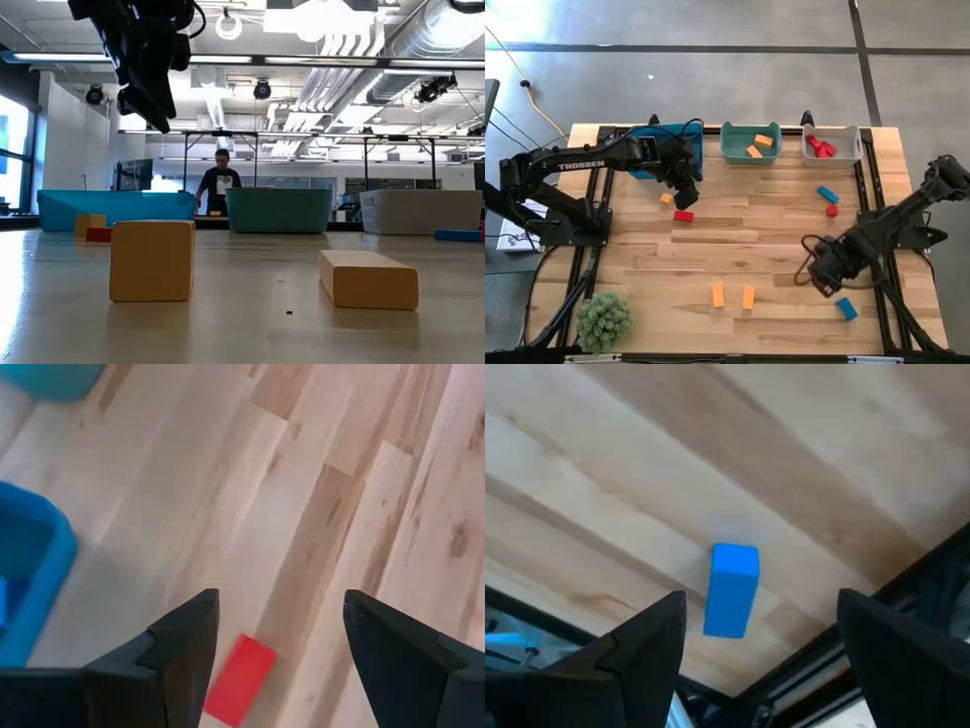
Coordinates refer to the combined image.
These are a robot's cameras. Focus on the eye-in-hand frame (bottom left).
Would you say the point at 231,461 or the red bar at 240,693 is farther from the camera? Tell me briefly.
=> Looks like the point at 231,461.
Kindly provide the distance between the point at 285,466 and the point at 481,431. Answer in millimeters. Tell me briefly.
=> About 218mm, straight-line.
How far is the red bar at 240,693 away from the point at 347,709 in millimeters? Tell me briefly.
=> Just about 94mm.
